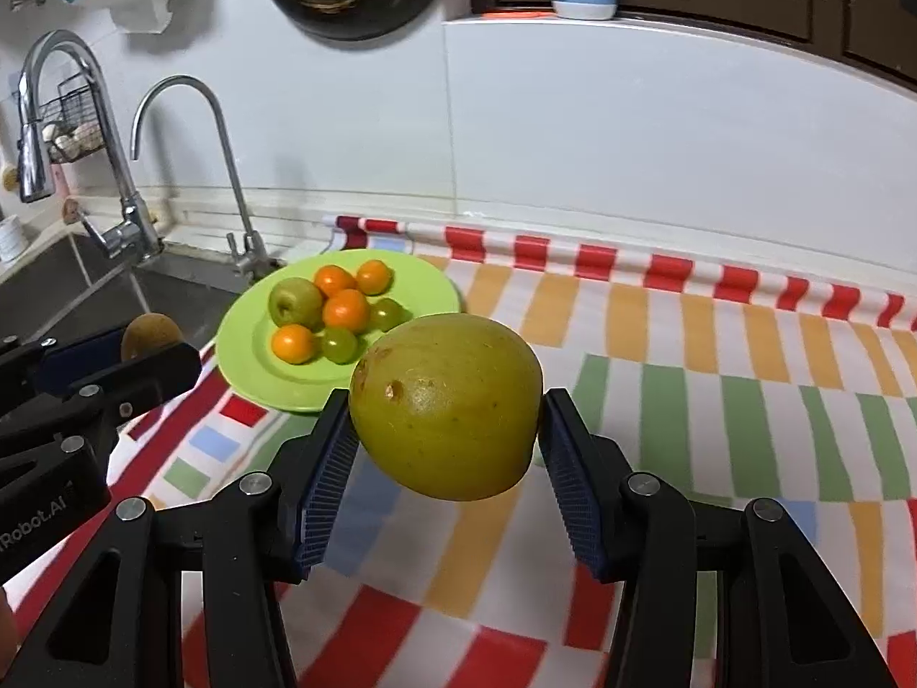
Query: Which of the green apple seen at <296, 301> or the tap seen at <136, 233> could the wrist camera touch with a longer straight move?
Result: the tap
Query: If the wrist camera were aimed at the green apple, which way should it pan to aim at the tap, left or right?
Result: left
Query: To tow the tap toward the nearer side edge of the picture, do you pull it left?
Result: yes
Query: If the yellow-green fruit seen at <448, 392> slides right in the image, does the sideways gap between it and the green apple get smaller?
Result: no
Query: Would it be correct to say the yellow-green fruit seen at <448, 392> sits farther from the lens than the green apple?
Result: no
